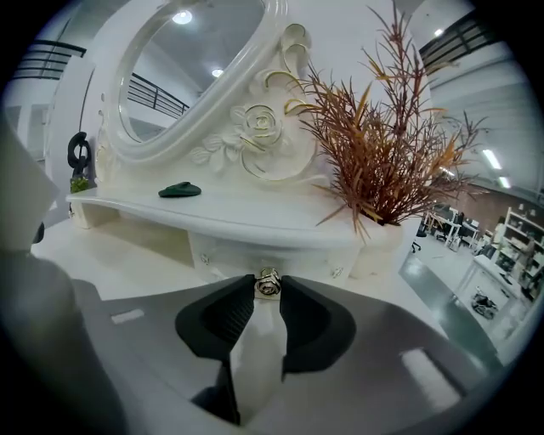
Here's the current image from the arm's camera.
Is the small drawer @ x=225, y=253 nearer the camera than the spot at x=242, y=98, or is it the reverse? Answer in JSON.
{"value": "small drawer @ x=225, y=253"}
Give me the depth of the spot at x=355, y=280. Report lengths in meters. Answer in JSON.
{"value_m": 0.146}
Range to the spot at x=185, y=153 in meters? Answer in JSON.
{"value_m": 0.190}
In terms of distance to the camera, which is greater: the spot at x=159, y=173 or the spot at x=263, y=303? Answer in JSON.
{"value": "spot at x=159, y=173"}
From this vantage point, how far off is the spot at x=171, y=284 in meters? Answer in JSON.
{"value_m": 0.118}
